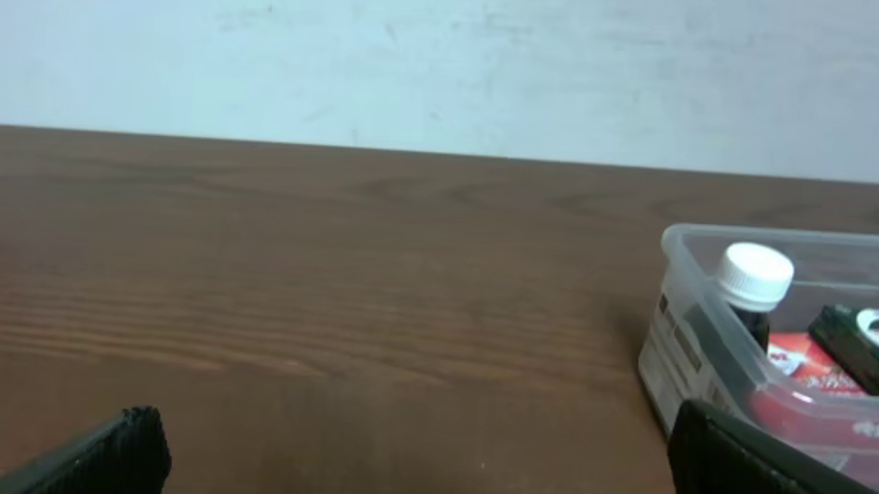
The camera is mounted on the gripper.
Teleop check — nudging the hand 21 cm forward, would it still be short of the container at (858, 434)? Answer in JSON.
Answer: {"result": false}
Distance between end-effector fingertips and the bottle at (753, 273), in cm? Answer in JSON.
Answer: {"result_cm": 21.9}
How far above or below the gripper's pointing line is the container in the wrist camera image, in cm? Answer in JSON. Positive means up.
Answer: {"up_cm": -9.1}
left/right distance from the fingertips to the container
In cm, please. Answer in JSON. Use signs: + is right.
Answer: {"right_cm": 18.3}
